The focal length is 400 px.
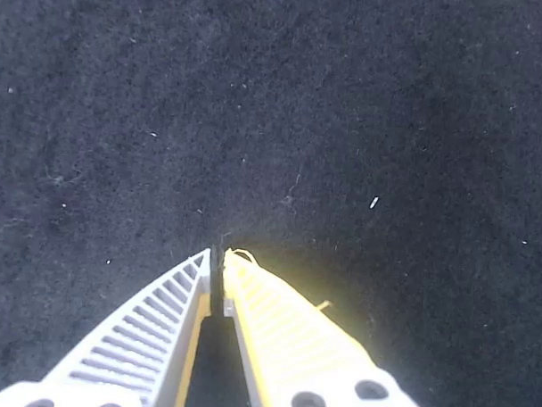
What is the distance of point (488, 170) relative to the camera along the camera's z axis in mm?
150

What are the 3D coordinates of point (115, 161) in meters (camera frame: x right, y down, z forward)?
(-0.050, -0.014, 0.129)

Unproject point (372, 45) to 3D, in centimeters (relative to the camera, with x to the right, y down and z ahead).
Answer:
(3.6, -5.6, 14.5)

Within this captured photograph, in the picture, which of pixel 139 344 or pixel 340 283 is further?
pixel 340 283

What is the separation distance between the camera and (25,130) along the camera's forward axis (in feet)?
0.410

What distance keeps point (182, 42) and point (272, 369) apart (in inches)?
4.14

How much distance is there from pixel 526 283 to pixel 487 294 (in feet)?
0.053

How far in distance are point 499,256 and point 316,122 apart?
82mm

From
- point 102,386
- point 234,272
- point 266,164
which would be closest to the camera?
point 102,386

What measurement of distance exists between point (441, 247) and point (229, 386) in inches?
3.41

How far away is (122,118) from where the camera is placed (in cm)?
13.0

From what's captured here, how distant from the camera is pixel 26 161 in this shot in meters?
0.125

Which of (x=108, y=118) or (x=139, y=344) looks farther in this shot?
(x=108, y=118)

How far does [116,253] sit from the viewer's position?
5.01 inches

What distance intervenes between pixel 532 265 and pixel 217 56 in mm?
135

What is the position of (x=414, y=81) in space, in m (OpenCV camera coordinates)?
(0.051, -0.043, 0.147)

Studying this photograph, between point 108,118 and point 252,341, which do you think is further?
point 108,118

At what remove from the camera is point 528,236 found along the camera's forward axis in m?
0.152

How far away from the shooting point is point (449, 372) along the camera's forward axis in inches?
5.66

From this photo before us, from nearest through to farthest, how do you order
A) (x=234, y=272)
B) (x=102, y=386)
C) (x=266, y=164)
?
1. (x=102, y=386)
2. (x=234, y=272)
3. (x=266, y=164)

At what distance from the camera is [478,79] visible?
15.1 cm

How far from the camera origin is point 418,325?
143 mm

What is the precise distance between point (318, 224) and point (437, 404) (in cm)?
7.4
